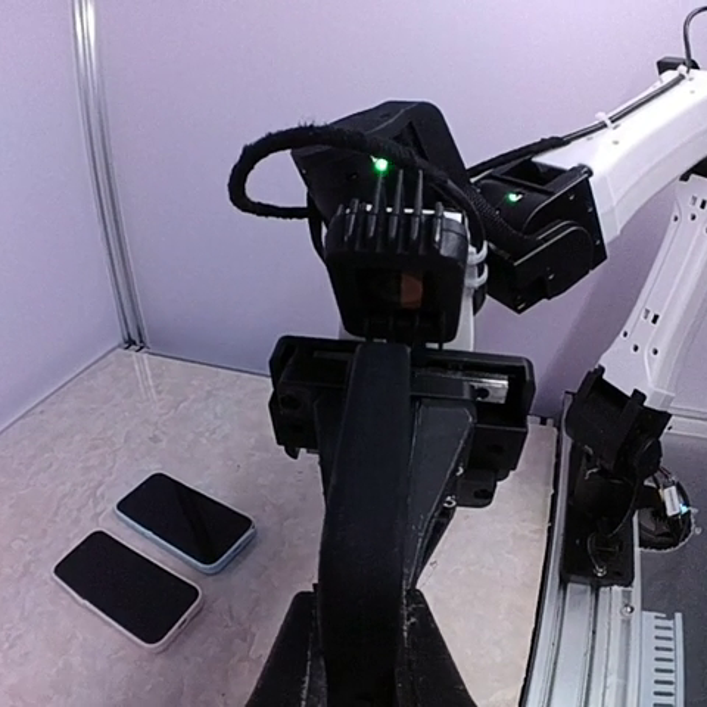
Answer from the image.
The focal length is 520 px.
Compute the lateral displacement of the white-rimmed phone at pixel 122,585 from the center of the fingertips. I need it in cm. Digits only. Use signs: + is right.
-20.4
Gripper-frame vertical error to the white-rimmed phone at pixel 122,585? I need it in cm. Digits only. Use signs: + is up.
-27.8
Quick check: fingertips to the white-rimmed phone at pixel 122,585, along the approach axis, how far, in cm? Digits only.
21.2
